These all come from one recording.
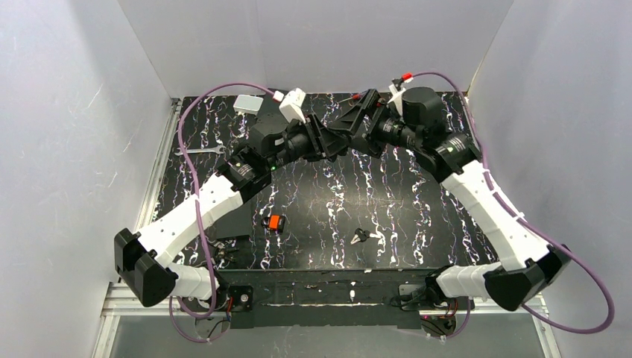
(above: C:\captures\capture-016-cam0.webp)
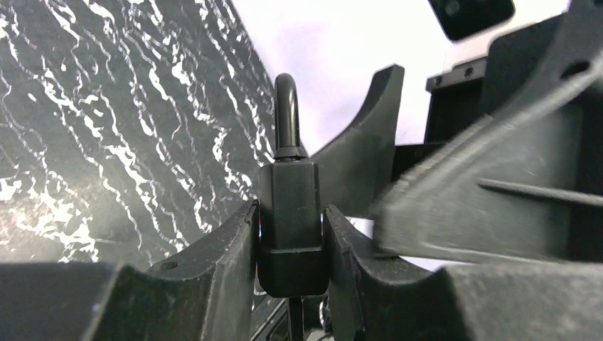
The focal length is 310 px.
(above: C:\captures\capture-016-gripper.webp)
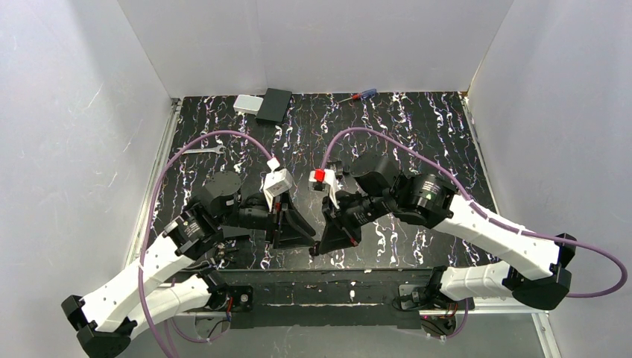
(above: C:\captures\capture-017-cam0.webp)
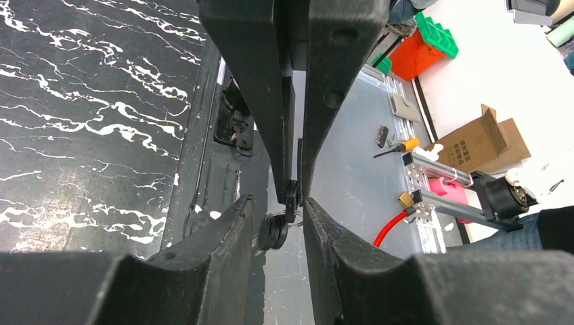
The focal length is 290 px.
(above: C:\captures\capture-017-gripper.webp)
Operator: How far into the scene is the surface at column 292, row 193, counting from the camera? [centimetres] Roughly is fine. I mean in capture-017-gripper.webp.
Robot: About 16 cm.
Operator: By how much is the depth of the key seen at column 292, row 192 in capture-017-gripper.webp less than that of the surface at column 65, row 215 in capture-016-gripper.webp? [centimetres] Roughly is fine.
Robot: 20 cm.
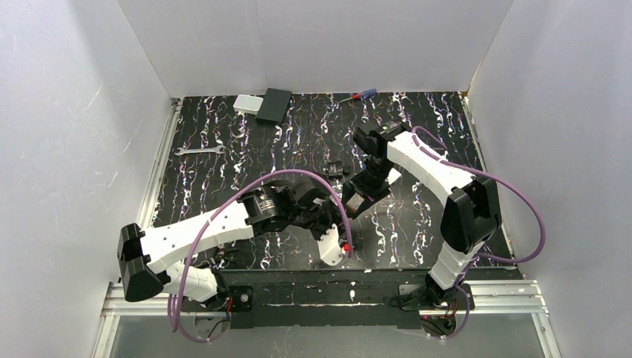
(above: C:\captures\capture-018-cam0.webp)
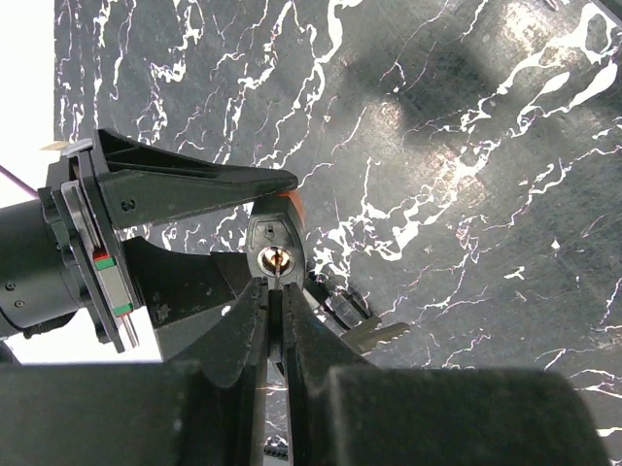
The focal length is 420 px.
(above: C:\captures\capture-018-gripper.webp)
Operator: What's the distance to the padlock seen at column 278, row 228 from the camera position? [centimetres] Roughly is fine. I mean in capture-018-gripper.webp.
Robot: About 17 cm.
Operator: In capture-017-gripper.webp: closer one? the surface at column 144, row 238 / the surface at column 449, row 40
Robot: The surface at column 144, row 238.
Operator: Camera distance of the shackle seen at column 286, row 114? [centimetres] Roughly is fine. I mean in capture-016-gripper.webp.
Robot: About 11 cm.
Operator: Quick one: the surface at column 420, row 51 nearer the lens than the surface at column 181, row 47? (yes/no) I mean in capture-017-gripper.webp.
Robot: No.
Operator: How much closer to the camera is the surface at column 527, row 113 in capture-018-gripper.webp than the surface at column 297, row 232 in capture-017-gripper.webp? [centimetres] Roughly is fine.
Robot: 25 cm.
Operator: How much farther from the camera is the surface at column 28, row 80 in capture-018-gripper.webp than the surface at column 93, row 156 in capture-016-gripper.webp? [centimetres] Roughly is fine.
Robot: 25 cm.
